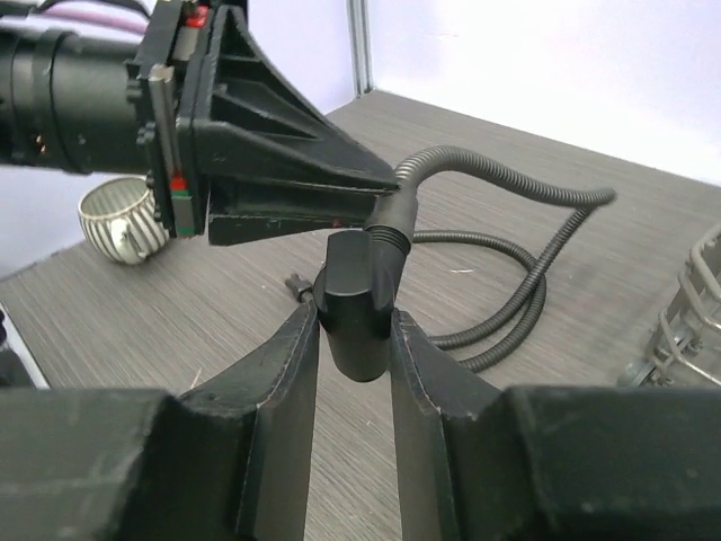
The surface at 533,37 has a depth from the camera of 633 millimetres.
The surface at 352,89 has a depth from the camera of 904 millimetres.
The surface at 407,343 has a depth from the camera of 110 millimetres.
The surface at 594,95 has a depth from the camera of 617 millimetres.
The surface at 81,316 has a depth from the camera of 481 millimetres.
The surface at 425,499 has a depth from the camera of 69 millimetres.
